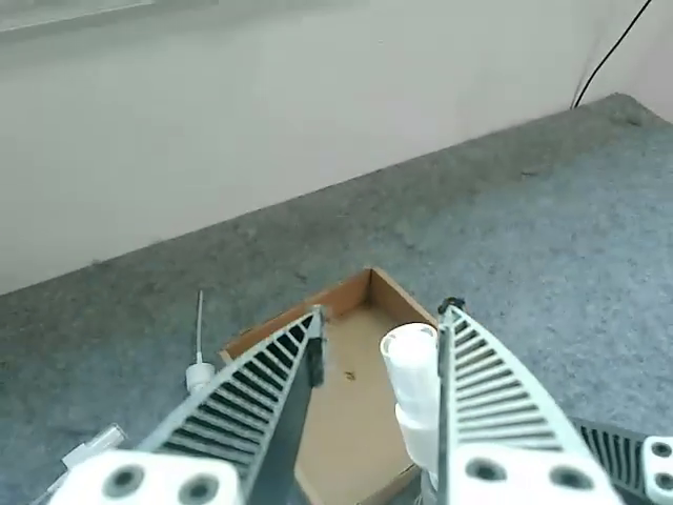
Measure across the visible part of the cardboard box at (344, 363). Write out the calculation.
True size ~ 15.8 cm
Endpoints: (306, 300), (413, 478)
Apparent size = sqrt((413 - 306)**2 + (478 - 300)**2) = 208 px
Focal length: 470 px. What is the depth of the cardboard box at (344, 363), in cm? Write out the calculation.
Distance from the camera = focal length * true size / apparent size = 470 * 15.8 / 208 = 35.7 cm
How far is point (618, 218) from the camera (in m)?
0.514
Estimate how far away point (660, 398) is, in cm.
37.1
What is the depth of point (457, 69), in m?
0.550
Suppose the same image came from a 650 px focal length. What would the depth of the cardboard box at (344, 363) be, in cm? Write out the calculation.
Distance from the camera = focal length * true size / apparent size = 650 * 15.8 / 208 = 49.4 cm
